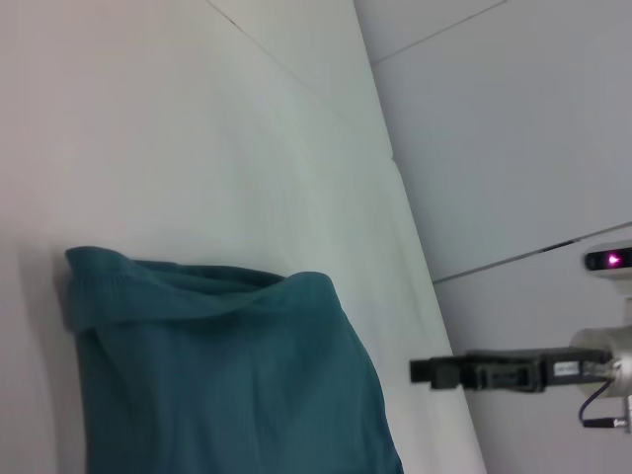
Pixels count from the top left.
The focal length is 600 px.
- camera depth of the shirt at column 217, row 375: 0.287 metres.
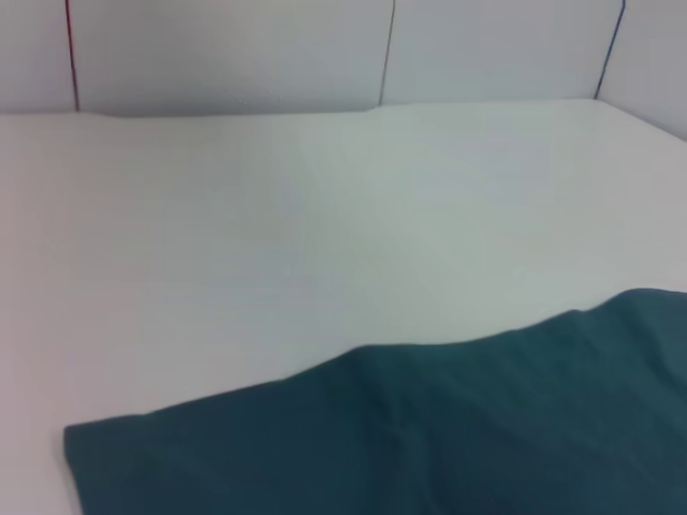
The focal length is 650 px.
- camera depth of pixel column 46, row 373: 0.396 metres.
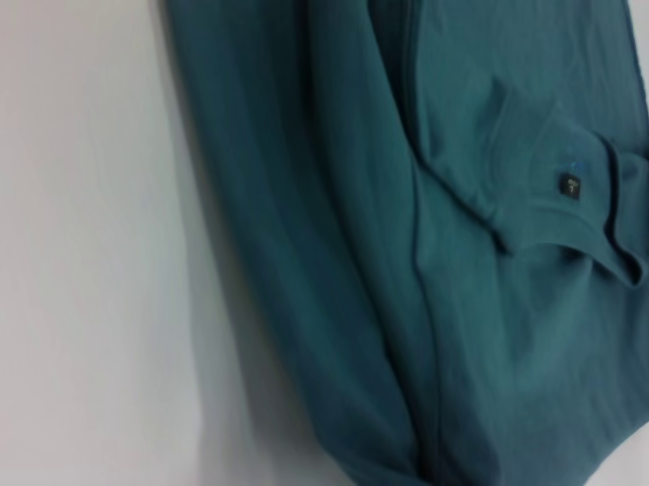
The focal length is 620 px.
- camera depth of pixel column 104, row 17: 0.174 metres.
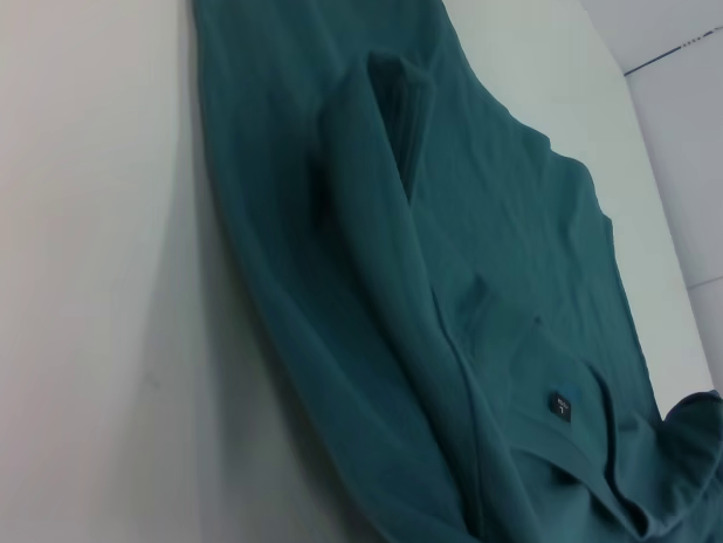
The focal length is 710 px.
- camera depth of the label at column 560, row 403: 0.406 metres.
